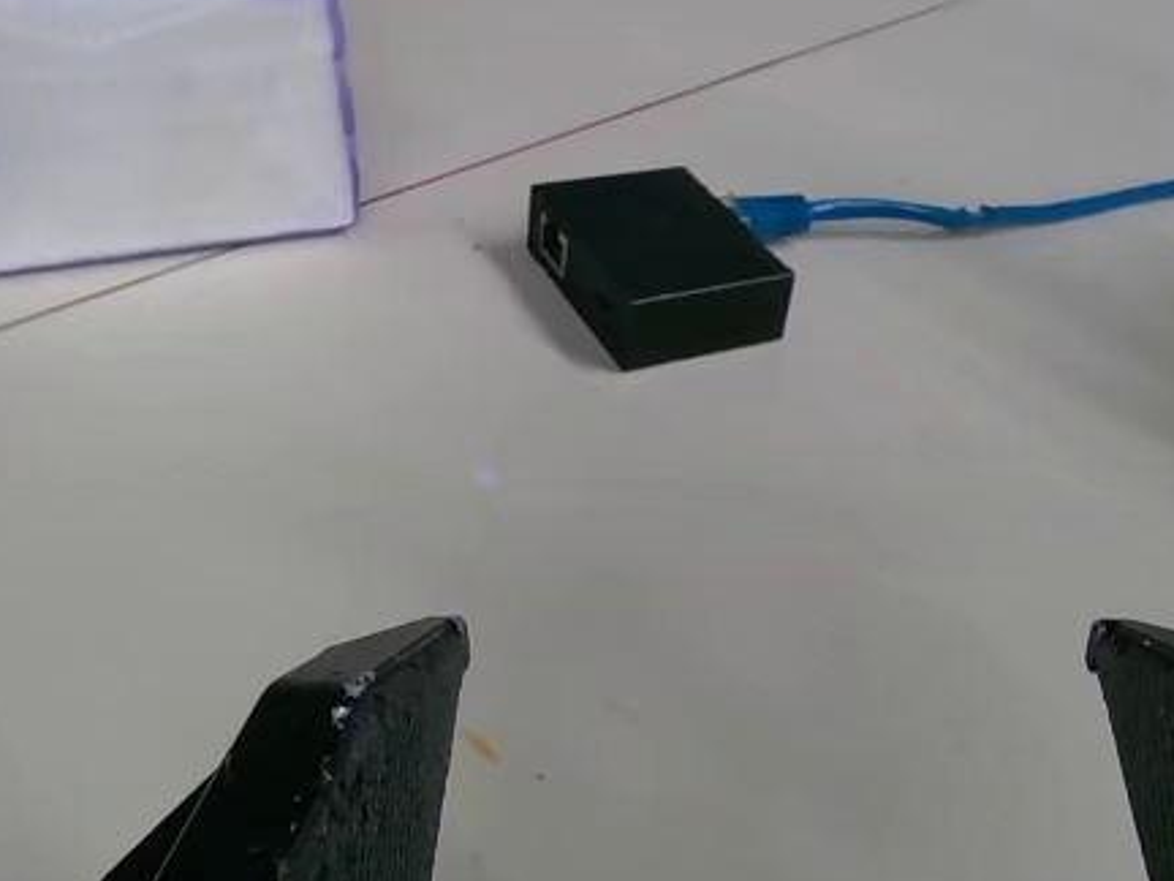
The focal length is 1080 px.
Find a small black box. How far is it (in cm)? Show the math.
Position in the image: (656, 265)
Endpoints: (554, 280), (770, 254)
Size in the image = √((770 - 554)² + (280 - 254)²) = 218 px
Actual size ≈ 5.1 cm
Distance = focal length · actual size / size in the image = 1080 · 5.1 / 218 = 25.3 cm
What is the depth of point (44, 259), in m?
0.237
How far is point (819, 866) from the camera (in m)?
0.147
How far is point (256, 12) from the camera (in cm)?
22.4
